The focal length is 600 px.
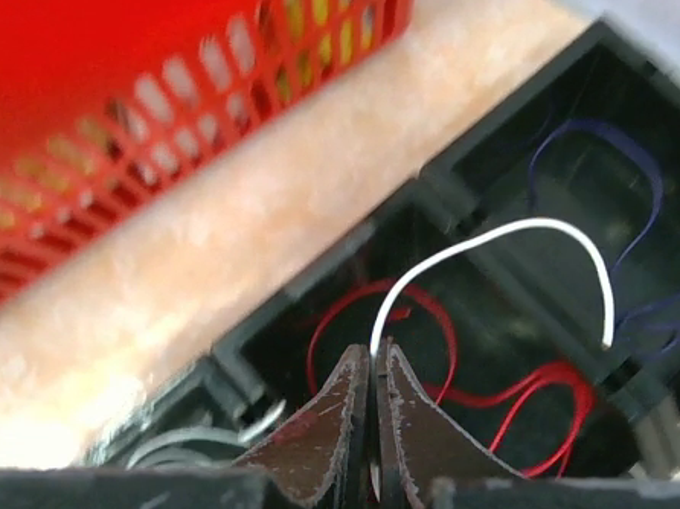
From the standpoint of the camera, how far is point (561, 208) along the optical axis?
0.334m

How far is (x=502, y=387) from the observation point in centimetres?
30.9

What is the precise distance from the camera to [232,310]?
0.346 metres

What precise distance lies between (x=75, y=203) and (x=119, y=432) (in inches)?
4.79

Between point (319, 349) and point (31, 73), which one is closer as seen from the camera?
point (31, 73)

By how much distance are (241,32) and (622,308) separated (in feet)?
0.789

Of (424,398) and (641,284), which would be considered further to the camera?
(641,284)

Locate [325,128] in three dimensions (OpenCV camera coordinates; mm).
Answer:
(-8, -77, 371)

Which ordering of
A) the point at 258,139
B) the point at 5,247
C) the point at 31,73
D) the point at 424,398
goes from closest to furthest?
1. the point at 424,398
2. the point at 31,73
3. the point at 5,247
4. the point at 258,139

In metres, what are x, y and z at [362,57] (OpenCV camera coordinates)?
(0.014, -0.119, 0.365)

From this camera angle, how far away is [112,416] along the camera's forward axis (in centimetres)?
33.8

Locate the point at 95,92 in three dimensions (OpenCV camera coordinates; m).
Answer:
(-0.098, -0.065, 0.252)

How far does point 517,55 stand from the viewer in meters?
0.368

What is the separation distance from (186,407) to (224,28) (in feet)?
0.543

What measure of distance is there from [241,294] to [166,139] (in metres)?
0.094

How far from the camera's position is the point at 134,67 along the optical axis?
25.4 centimetres

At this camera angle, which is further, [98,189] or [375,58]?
[375,58]

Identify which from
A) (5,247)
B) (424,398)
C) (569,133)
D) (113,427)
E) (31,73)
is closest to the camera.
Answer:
(424,398)

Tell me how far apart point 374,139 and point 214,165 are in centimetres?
9.9

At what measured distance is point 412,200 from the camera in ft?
0.873

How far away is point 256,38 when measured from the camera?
0.287 meters

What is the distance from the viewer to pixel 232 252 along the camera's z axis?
1.168ft

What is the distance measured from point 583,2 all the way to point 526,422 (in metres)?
0.268
